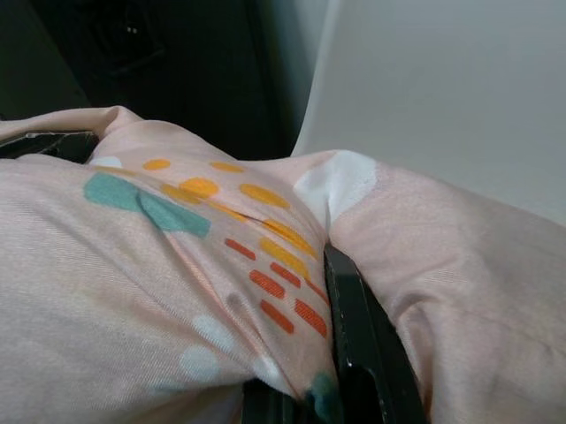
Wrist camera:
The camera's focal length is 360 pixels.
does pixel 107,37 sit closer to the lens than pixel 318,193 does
No
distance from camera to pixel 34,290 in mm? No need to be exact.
61
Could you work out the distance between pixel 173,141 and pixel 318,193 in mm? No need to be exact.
60
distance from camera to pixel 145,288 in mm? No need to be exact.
63
